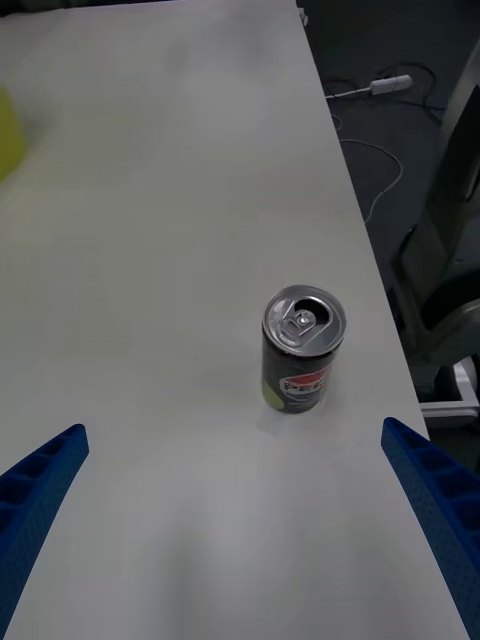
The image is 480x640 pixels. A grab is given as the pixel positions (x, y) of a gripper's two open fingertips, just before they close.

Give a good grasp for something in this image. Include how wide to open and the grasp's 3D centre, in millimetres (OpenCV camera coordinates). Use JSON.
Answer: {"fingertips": [[248, 335], [355, 352]], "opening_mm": 74, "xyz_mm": [42, 15, 269]}

